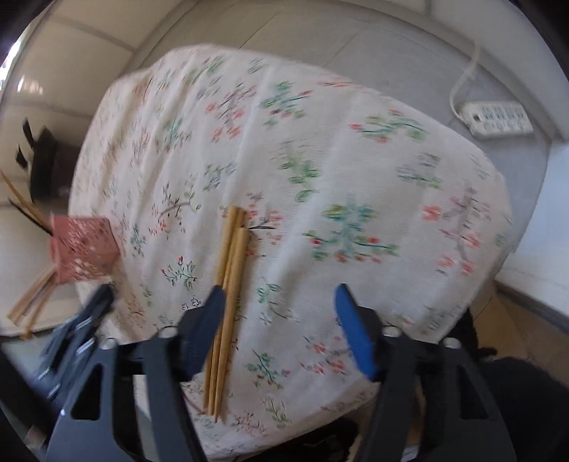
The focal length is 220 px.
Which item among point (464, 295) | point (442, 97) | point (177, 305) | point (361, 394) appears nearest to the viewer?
point (464, 295)

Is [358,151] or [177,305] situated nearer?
[358,151]

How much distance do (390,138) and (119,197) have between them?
1.040 feet

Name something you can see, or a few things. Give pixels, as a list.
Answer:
- white power strip [498, 119]

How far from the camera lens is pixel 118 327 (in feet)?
0.863

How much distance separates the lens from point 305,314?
14.5 cm

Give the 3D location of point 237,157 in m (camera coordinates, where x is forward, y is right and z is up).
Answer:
(0.162, -0.034, 0.061)

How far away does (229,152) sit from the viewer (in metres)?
0.165

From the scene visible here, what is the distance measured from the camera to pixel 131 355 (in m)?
0.063

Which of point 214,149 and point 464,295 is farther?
point 214,149

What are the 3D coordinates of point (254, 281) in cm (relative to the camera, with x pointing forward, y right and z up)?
(16.1, -2.0, -3.5)

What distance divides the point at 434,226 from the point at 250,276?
0.133 metres

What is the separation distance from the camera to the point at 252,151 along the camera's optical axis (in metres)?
0.157

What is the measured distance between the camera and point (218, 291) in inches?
4.30

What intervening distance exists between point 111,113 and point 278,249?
15.38 inches

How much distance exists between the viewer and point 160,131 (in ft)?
0.656

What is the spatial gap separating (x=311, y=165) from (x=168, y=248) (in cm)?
15.4

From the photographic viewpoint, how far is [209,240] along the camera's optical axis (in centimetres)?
17.5
